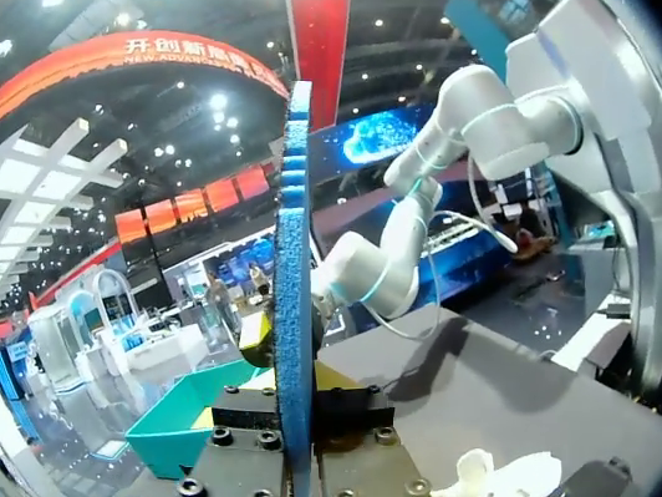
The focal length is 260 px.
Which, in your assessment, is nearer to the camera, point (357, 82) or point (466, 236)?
point (466, 236)

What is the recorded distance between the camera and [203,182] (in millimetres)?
5807

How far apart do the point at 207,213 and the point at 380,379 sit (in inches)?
241.09

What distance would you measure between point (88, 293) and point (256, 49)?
235.22 inches

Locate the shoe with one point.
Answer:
[492, 485]

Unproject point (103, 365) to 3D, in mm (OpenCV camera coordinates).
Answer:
(-4346, 2171, 3255)

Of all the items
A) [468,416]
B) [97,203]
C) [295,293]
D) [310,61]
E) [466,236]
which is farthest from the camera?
[97,203]

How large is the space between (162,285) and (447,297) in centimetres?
605.8

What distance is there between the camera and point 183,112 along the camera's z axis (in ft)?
13.26

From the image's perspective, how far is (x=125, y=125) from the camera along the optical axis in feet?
11.34

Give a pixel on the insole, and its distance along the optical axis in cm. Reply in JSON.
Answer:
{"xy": [295, 282], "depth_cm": 6.7}

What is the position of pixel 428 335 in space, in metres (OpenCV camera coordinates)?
(0.307, 0.265, 0.747)

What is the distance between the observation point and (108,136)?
339.3 centimetres

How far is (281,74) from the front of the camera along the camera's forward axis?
429.5 cm

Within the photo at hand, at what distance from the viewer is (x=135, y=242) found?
5.39m

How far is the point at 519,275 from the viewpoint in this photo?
2.68 meters

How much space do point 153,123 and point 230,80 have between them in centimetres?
174.2

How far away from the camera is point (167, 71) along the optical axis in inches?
118.87
